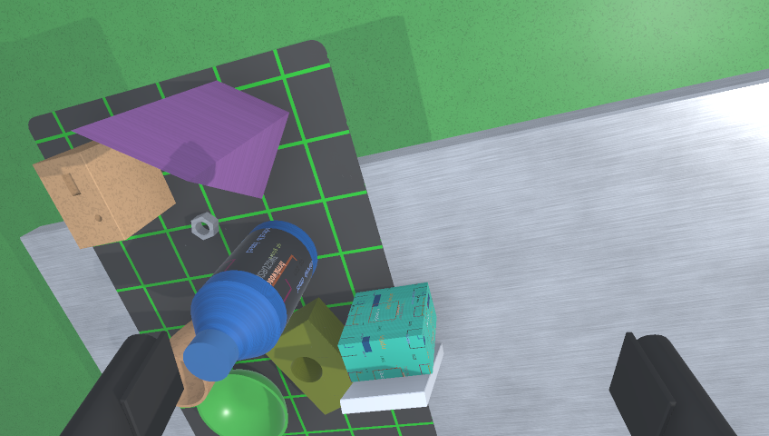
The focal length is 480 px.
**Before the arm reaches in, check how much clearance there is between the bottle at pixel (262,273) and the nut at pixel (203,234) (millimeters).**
25 mm

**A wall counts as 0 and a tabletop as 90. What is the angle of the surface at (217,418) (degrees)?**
28 degrees

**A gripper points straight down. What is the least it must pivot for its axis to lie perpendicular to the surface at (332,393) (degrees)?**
0 degrees

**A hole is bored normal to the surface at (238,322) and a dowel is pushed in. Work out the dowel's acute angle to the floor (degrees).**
35 degrees

